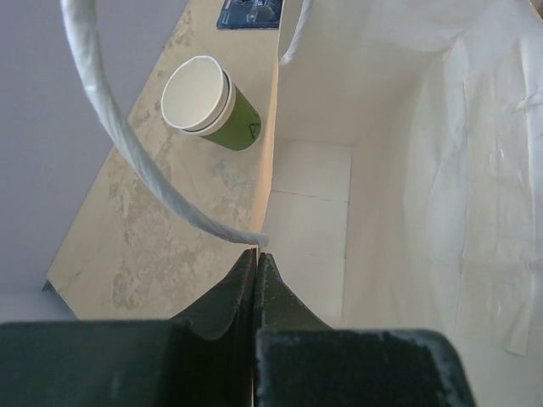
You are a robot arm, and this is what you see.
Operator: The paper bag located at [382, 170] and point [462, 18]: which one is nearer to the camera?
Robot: point [462, 18]
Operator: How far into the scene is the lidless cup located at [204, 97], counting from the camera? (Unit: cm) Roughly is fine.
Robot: around 37 centimetres
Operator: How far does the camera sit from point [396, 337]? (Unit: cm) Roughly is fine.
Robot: around 3 centimetres
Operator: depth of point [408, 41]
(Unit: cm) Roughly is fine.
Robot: around 22 centimetres
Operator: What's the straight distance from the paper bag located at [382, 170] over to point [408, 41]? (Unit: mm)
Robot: around 117 millimetres
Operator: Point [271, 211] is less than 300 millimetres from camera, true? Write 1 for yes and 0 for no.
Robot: 0
